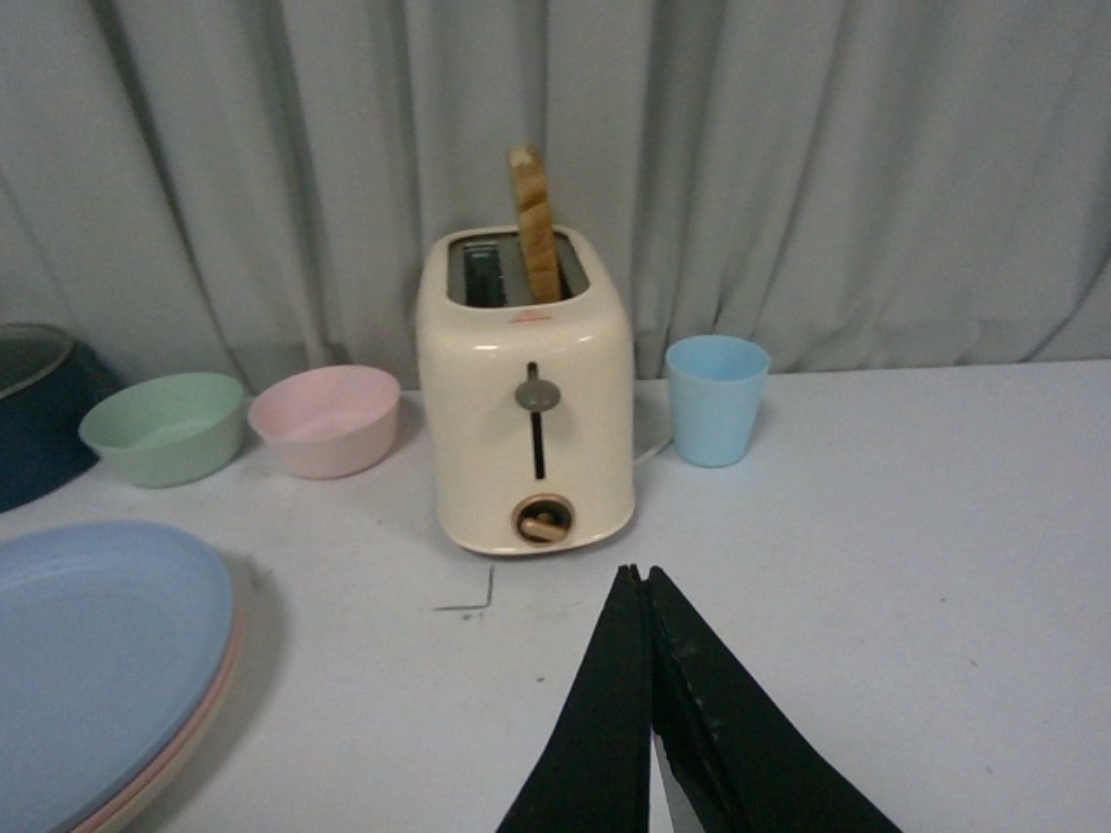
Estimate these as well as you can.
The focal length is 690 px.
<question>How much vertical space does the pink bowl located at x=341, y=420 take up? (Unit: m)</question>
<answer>roughly 0.041 metres</answer>
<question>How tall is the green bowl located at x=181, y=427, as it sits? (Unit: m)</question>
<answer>roughly 0.042 metres</answer>
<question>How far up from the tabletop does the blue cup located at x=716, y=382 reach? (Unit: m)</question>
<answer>roughly 0.080 metres</answer>
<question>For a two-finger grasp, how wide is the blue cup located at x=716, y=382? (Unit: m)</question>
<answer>roughly 0.065 metres</answer>
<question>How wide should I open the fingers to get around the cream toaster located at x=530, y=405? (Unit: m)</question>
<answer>roughly 0.123 metres</answer>
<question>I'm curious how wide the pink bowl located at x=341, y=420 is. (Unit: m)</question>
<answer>roughly 0.113 metres</answer>
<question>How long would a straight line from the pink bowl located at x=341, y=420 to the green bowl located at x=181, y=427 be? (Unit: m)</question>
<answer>roughly 0.138 metres</answer>
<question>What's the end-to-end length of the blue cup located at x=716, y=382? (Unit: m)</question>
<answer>roughly 0.107 metres</answer>
